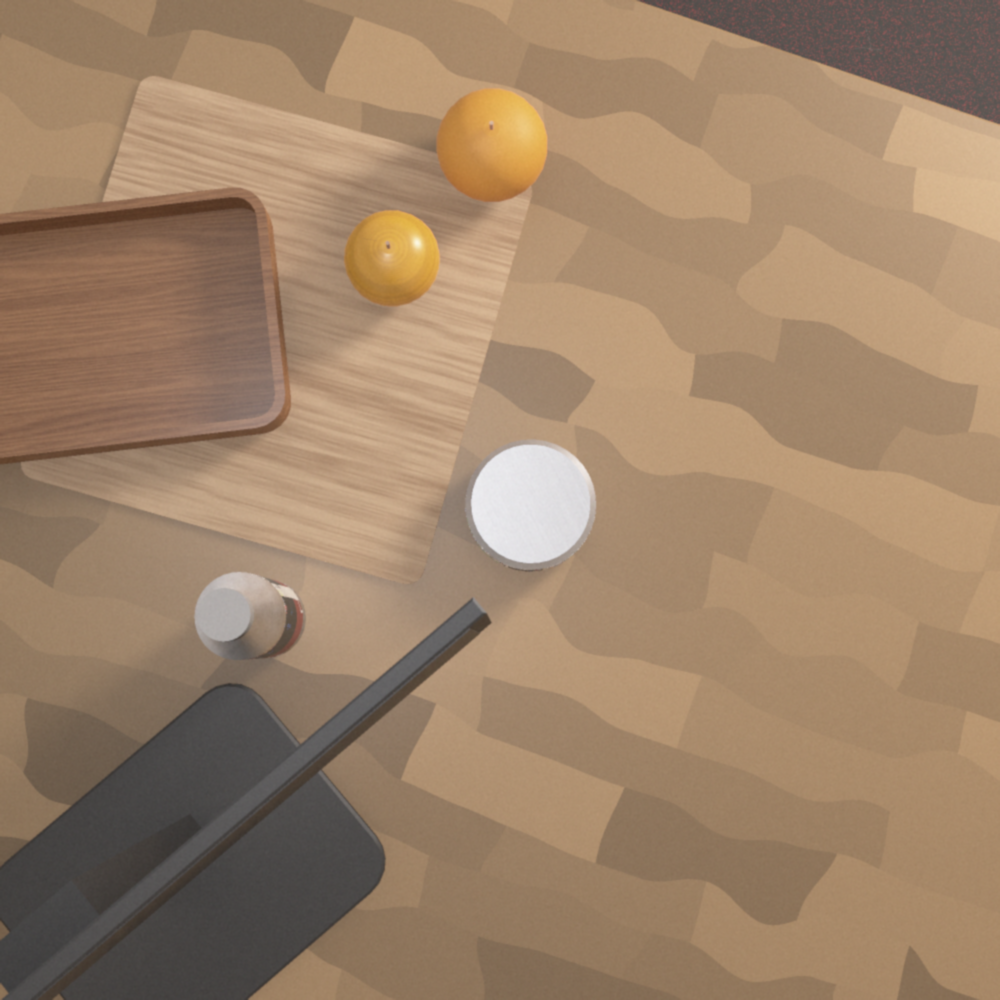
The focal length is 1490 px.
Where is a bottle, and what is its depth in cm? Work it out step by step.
Pixel: (249, 617)
Edges: (250, 574), (250, 658)
Span in pixels = 658 - 574 = 84 px
Physical span ~ 4.9 cm
Distance = focal length * physical span / span in pixels = 1490 * 4.9 / 84 = 86.9 cm
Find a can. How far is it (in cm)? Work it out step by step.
Pixel: (530, 505)
Edges: (530, 440), (530, 570)
Span in pixels = 570 - 440 = 130 px
Physical span ~ 8.4 cm
Distance = focal length * physical span / span in pixels = 1490 * 8.4 / 130 = 96.3 cm
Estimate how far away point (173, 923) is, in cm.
96.5
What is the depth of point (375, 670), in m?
0.990
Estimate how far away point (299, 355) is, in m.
1.007
